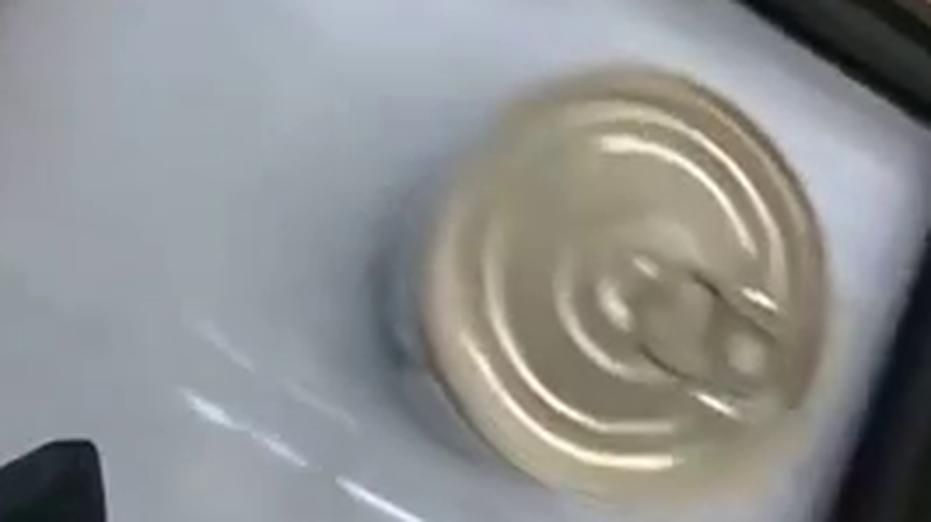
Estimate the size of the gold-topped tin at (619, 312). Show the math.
True size ≈ 8.3 cm
Edge pixels: (619, 68), (619, 499)
Apparent size = 499 - 68 = 431 px
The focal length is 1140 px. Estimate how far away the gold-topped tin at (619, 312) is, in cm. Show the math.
Depth = focal length * true size / apparent size = 1140 * 8.3 / 431 = 22.0 cm
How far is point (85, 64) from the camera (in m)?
0.23
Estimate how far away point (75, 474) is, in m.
0.10
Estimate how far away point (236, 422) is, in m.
0.23
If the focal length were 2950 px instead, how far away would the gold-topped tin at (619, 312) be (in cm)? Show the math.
Depth = focal length * true size / apparent size = 2950 * 8.3 / 431 = 56.8 cm
